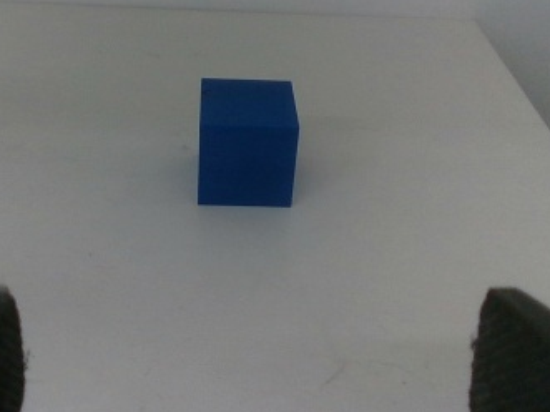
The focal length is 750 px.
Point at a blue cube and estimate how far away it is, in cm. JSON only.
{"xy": [248, 127], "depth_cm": 37.5}
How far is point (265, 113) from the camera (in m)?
0.385
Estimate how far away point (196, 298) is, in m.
0.342
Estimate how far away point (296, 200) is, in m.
0.409
